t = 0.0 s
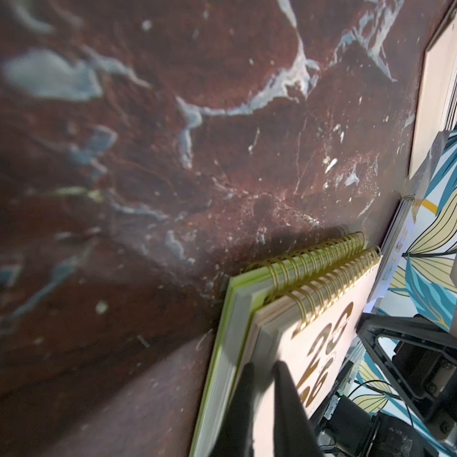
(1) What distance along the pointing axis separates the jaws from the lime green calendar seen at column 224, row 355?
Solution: 0.3 inches
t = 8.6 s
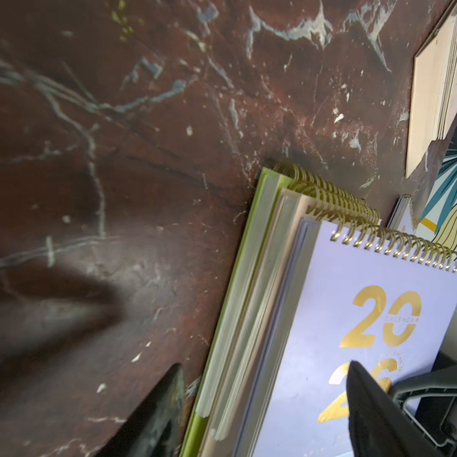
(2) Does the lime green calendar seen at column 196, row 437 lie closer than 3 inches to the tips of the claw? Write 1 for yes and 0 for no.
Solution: 0
